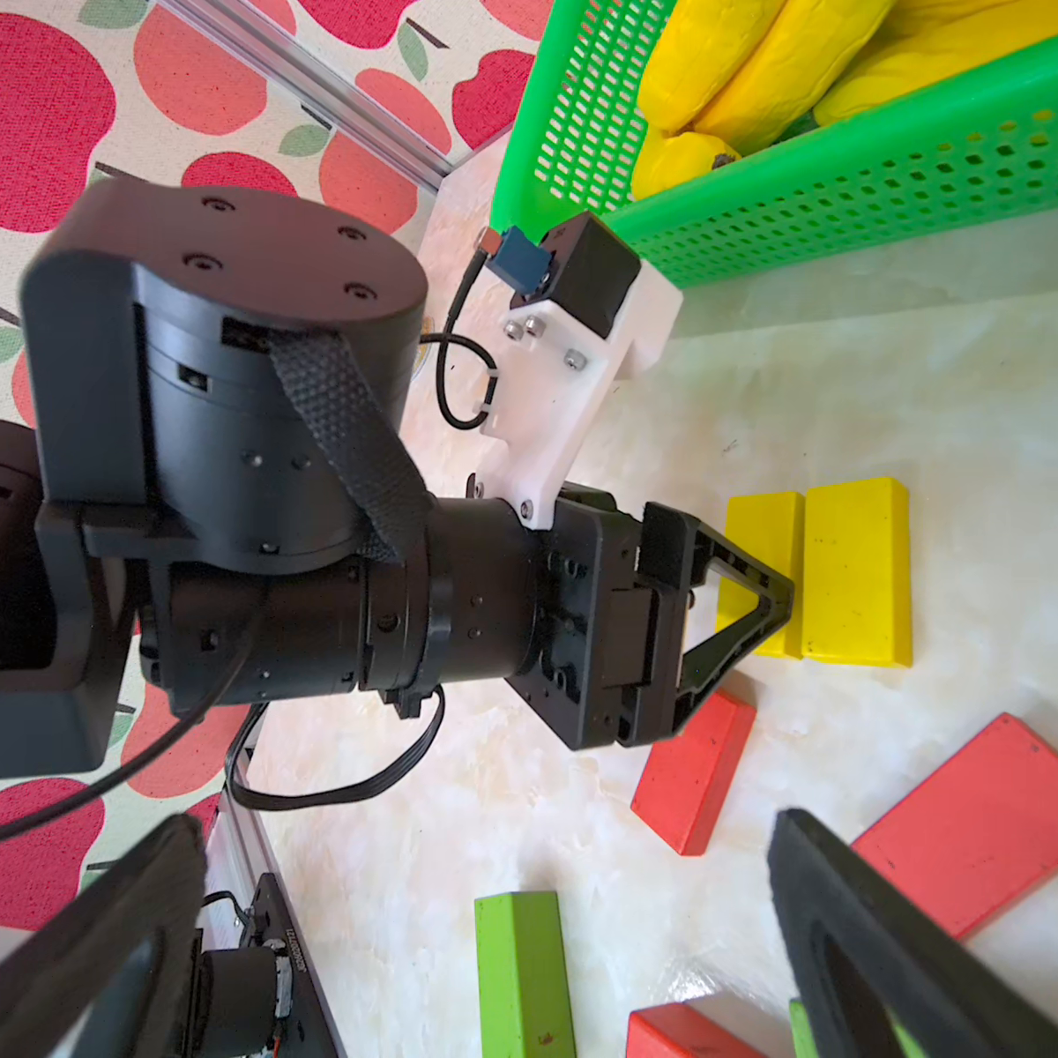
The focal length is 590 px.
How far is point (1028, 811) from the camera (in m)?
0.16
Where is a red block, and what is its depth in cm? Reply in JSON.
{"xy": [1007, 813], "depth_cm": 16.1}
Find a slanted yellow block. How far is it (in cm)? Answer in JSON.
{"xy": [766, 519], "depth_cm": 23.6}
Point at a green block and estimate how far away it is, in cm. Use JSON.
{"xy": [518, 931], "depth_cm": 26.8}
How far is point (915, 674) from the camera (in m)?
0.20
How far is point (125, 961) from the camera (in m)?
0.08
